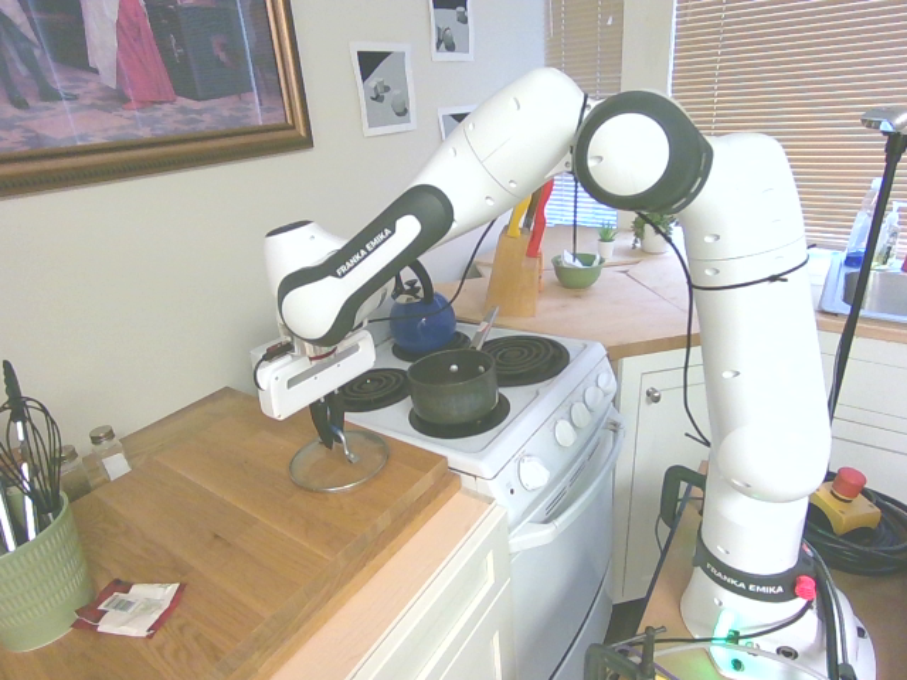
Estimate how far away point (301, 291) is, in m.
0.663
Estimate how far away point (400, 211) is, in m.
0.614
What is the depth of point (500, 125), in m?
0.581
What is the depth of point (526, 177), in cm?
60.4
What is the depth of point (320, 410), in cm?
86.8
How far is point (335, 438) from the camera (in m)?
0.902
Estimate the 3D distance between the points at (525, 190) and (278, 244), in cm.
33.6
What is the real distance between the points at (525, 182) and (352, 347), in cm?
40.8
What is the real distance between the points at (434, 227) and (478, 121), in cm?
11.9
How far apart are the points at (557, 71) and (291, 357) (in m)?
0.504
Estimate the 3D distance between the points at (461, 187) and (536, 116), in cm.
10.5
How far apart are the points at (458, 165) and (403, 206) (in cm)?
7.4
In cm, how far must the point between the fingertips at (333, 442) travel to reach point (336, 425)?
3.5
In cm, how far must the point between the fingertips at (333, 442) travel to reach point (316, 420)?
5.4
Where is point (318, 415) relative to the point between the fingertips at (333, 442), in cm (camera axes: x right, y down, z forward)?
-1.5, -4.9, -4.1
